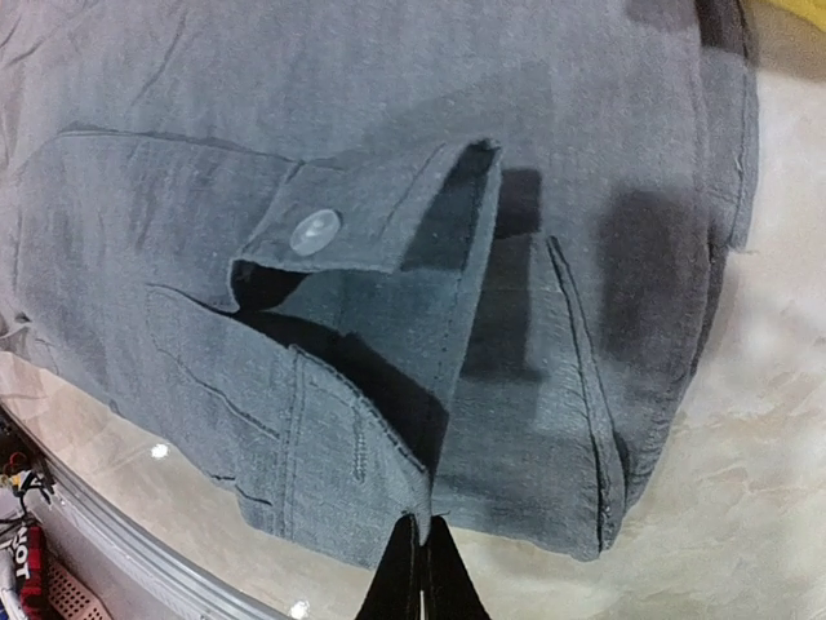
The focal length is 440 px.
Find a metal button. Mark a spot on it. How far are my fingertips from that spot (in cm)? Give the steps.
Where the fingertips would meet: at (420, 535), depth ≈ 9.3 cm
Metal button: at (319, 229), depth ≈ 13.4 cm
Forward = object depth − fingertip depth = 13.4 − 9.3 = 4.1 cm
Right of the fingertips ≈ -3.1 cm
Down from the fingertips ≈ -7.7 cm
Total distance = √(forward² + right² + down²) = √(4.1² + (-3.1)² + (-7.7)²) = 9.3 cm
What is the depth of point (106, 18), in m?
0.176
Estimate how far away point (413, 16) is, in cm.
12.3
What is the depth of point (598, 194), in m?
0.118
